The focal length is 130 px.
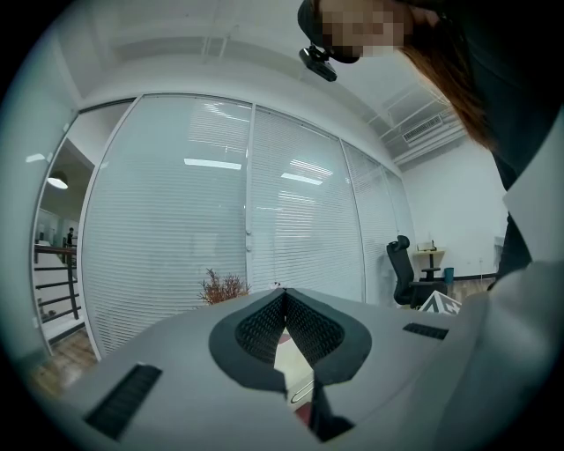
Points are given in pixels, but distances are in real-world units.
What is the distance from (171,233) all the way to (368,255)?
1611mm

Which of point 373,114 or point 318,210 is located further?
point 373,114

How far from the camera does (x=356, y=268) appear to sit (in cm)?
109.9

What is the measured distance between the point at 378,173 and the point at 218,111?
7.329 ft

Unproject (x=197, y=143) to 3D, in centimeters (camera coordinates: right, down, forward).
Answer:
(-56.6, -54.2, 70.3)

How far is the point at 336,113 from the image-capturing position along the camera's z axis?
1642mm

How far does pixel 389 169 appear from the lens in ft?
6.769

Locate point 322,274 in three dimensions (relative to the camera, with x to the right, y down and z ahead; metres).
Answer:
(0.281, 0.361, 0.924)

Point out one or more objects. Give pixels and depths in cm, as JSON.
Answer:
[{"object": "dried plant", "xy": [221, 287], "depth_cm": 44.8}, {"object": "office chair", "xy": [404, 269], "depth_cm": 111.8}]

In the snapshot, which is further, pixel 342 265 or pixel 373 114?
pixel 373 114

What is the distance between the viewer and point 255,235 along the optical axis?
0.771 meters

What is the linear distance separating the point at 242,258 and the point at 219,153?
2.251 feet

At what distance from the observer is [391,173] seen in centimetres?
211.5

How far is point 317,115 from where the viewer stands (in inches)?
54.26

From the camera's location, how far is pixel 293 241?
2.866 feet

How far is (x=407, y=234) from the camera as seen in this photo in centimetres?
190.3

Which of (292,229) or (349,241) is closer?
(292,229)

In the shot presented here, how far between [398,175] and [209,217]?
11.736ft
